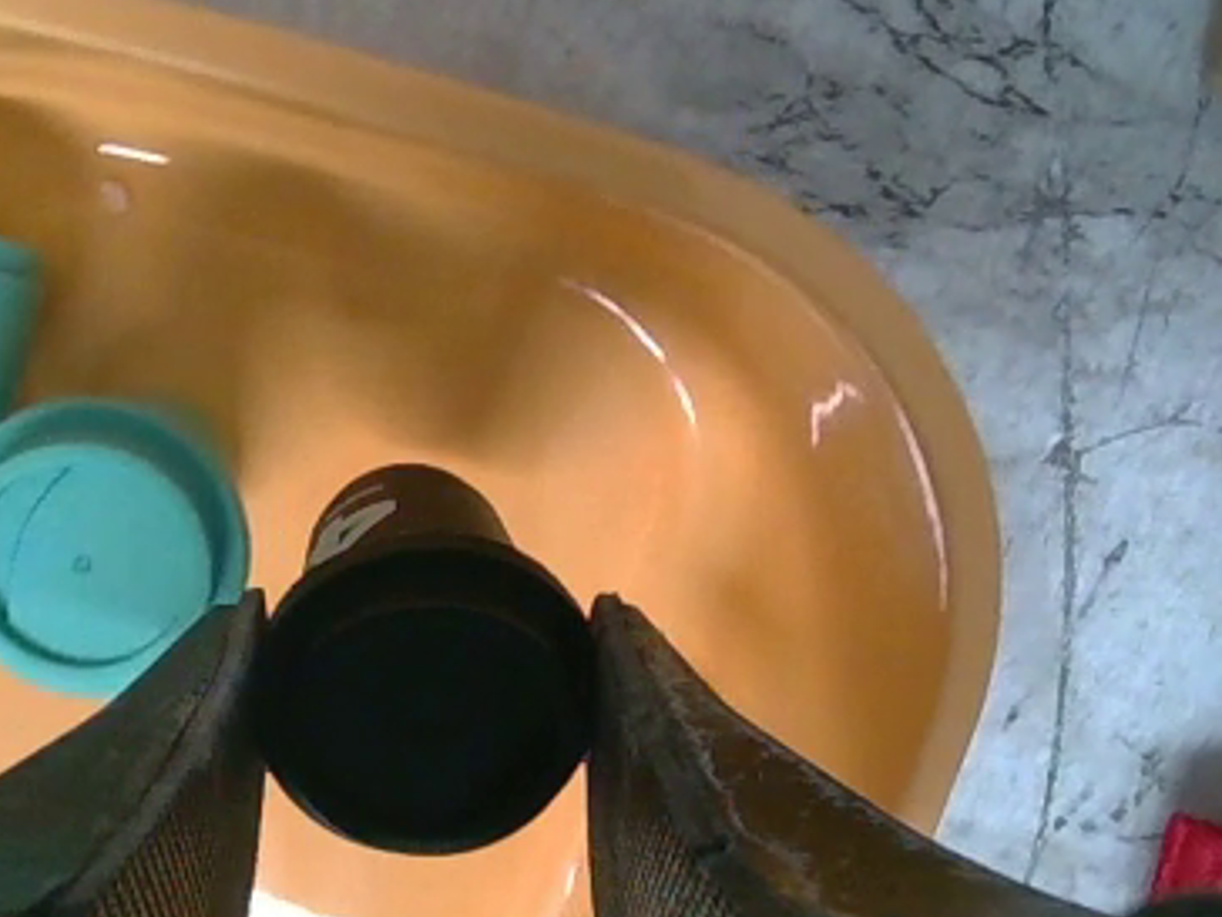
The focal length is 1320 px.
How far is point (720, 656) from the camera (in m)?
0.192
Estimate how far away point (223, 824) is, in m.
0.111
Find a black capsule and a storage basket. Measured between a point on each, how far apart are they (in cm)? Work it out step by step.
Black capsule: pixel (414, 676), depth: about 13.0 cm
Storage basket: pixel (844, 391), depth: about 14.1 cm
Gap in the image plane: about 5.4 cm
Depth gap = 14.1 - 13.0 = 1.1 cm
Straight-line distance = sqrt(gap in the image plane^2 + depth gap^2) = sqrt(5.4^2 + 1.1^2) = 5.5 cm
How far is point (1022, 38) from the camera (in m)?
0.182
